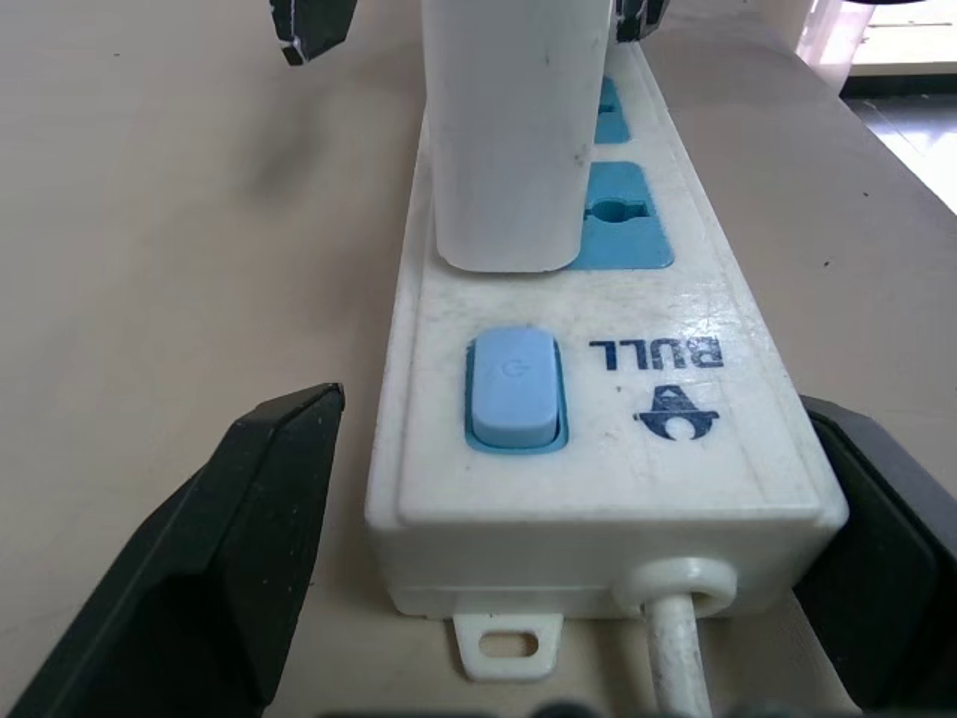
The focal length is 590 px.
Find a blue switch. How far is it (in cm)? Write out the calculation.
Position in the image: (518, 392)
Opposite edges: (471, 388), (559, 388)
Apparent size = 559 - 471 = 88 px
True size ~ 1.1 cm
Depth = focal length * true size / apparent size = 590 * 1.1 / 88 = 7.4 cm
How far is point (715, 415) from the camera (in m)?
0.08
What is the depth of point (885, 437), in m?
0.08
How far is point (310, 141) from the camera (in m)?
0.19
